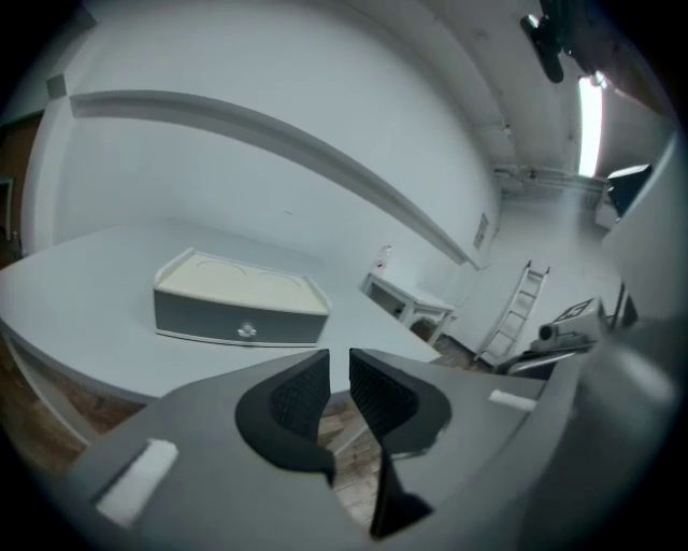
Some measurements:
[request] Given pixel [447, 168] and pixel [438, 286], return the one closer to the camera.
[reply] pixel [447, 168]
[request] Is pixel [406, 245] located more distant from the camera compared to the small pale knob @ [247, 330]? Answer yes or no.
[reply] yes
[request] When you look at this photo, can you tell me which of the two, pixel [366, 328] or pixel [294, 199], is positioned farther away from the camera that took it?
[reply] pixel [294, 199]
[request] how far pixel [294, 199] from the small pale knob @ [247, 330]
[reply] 101 cm
[request] In this picture, how far from the camera is pixel [362, 172]?
[reply] 107 cm
[request] What is the distance between pixel [362, 172] and pixel [366, 328], measured point to point?
[reply] 112 cm
[request] Looking at this photo, what's the depth of pixel [318, 257]?
[reply] 121 cm
